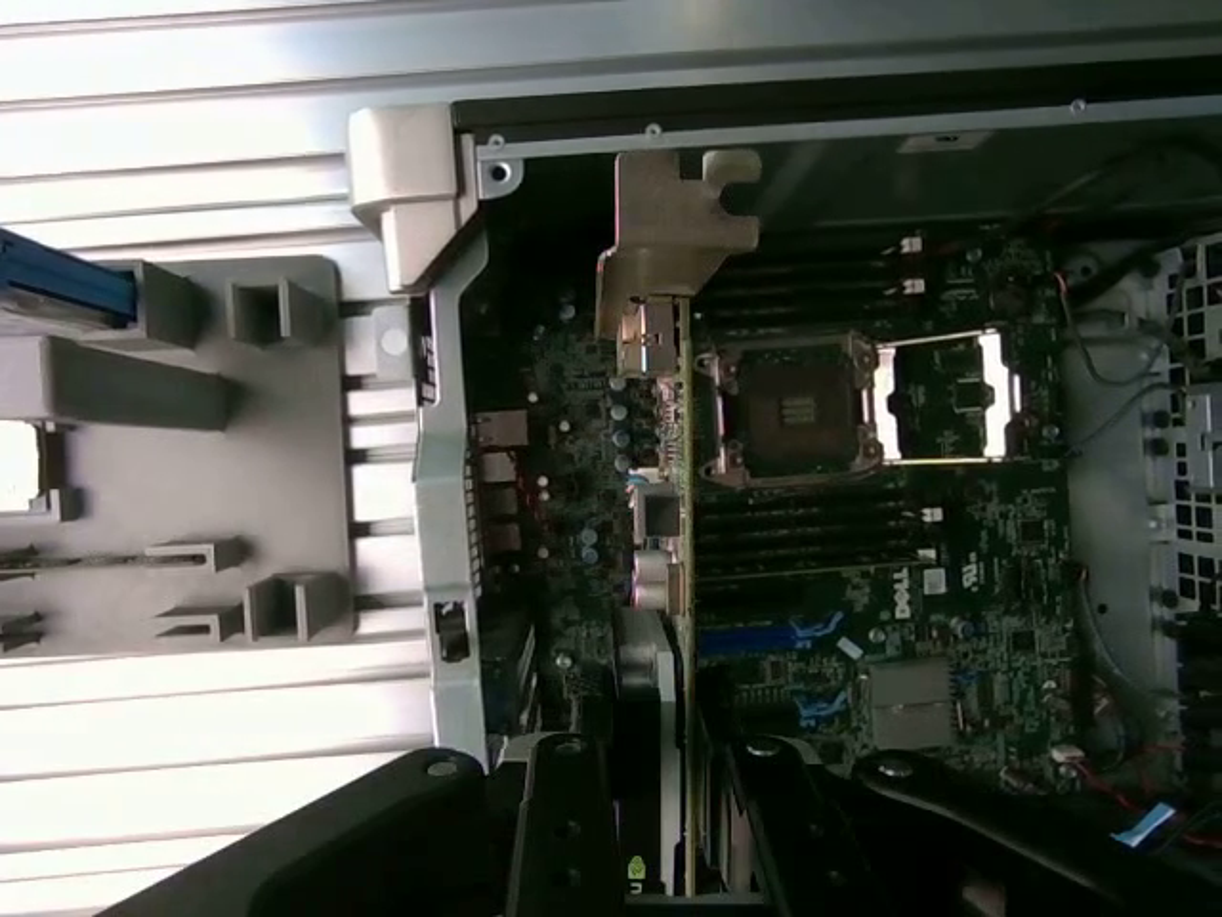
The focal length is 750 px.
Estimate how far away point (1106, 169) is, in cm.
30.2
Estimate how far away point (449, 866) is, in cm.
9.6
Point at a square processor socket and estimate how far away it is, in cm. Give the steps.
Position in the image: (795, 405)
Endpoints: (714, 417), (872, 406)
Apparent span = sqrt((872 - 714)^2 + (417 - 406)^2) = 158 px
Physical span: about 8.2 cm
Distance = focal length * physical span / apparent span = 750 * 8.2 / 158 = 38.9 cm
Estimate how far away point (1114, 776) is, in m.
0.40
